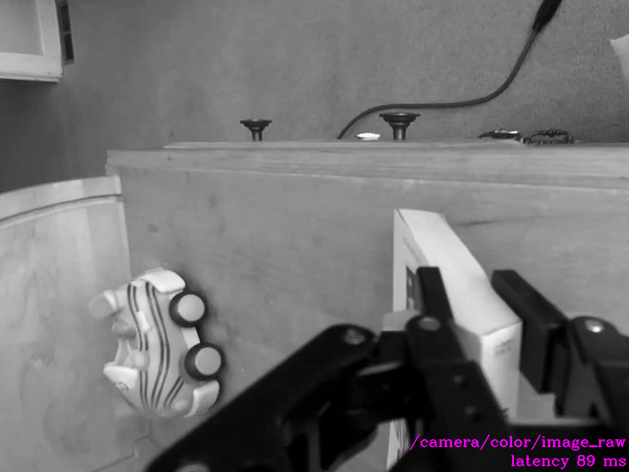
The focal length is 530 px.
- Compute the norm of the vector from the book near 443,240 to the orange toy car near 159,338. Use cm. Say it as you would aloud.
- twenty-eight centimetres
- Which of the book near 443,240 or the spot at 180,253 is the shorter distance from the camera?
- the book near 443,240
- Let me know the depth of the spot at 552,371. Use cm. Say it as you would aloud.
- twelve centimetres
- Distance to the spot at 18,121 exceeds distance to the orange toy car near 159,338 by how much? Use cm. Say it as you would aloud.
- three hundred thirty-two centimetres
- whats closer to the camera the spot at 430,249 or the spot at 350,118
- the spot at 430,249
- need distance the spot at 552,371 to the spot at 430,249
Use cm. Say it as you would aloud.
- eight centimetres
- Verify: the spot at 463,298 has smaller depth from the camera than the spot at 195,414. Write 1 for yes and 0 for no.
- 1
